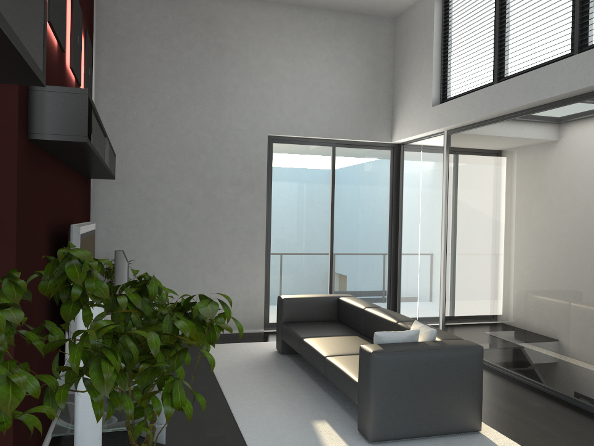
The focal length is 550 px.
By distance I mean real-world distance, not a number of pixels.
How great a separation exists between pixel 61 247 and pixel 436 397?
10.2ft

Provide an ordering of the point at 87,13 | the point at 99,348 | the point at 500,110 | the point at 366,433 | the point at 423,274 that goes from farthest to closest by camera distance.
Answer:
the point at 423,274, the point at 87,13, the point at 500,110, the point at 366,433, the point at 99,348

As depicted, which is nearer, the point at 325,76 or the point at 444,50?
the point at 444,50

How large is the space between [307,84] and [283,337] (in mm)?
3565

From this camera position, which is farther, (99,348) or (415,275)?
(415,275)

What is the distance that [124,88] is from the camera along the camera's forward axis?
6.93m

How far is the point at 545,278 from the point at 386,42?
14.2 feet

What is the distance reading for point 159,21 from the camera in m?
7.03

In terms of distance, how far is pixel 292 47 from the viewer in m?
7.52

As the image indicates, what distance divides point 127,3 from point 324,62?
2687 mm

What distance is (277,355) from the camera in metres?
6.18

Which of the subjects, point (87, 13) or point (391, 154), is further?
point (391, 154)

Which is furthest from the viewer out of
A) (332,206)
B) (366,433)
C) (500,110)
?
(332,206)

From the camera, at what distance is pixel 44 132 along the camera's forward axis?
9.90 ft

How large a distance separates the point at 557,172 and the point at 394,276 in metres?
3.51

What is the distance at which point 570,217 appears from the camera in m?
4.82

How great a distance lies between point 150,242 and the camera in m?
7.05

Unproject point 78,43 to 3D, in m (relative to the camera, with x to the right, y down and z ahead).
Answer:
(-1.91, -1.57, 4.79)

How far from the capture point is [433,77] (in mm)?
6861

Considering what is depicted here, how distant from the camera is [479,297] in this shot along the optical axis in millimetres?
6086

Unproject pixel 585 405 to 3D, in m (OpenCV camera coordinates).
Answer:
(2.44, 1.54, 4.62)

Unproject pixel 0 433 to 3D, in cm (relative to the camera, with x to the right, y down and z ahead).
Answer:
(-150, 106, 276)

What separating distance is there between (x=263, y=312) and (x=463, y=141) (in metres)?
3.42
